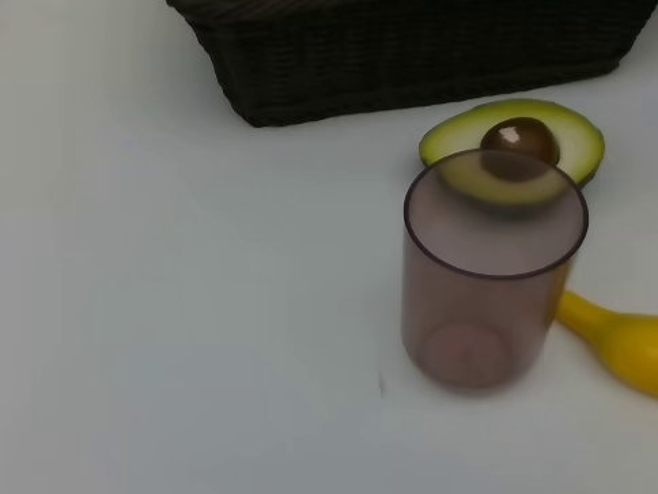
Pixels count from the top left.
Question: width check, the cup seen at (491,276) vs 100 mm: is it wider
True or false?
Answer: false

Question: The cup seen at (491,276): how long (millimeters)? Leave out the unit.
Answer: 104

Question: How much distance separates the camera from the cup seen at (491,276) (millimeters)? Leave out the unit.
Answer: 295

